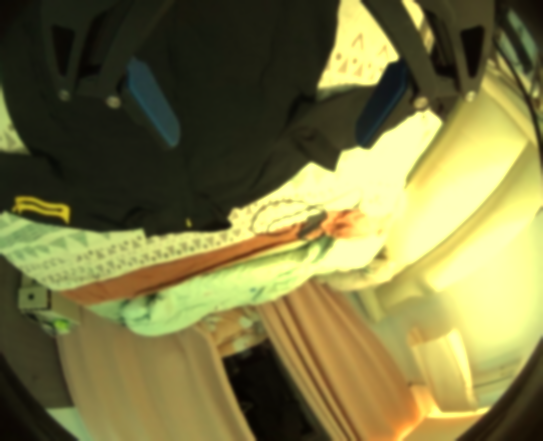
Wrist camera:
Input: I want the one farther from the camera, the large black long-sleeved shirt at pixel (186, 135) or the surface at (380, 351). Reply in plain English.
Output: Between the large black long-sleeved shirt at pixel (186, 135) and the surface at (380, 351), the object deeper in the scene is the surface at (380, 351).
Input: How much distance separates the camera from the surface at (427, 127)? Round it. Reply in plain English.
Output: The camera is separated from the surface at (427, 127) by 62 centimeters.
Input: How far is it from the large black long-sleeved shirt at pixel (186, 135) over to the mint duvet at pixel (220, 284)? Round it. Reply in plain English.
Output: Measured in 3D, the distance from the large black long-sleeved shirt at pixel (186, 135) to the mint duvet at pixel (220, 284) is 78 centimeters.
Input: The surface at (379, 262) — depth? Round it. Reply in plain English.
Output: The surface at (379, 262) appears at a camera distance of 115 centimeters.
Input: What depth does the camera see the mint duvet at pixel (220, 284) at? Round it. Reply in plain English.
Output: The depth of the mint duvet at pixel (220, 284) is 93 centimeters.
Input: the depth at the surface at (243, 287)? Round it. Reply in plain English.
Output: In camera coordinates, the surface at (243, 287) has a depth of 109 centimeters.
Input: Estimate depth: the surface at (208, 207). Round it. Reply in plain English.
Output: In camera coordinates, the surface at (208, 207) has a depth of 51 centimeters.
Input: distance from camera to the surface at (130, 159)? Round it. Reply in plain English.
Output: The camera sees the surface at (130, 159) at a depth of 31 centimeters.
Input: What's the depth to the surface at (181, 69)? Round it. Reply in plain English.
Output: The distance from the camera to the surface at (181, 69) is 23 centimeters.
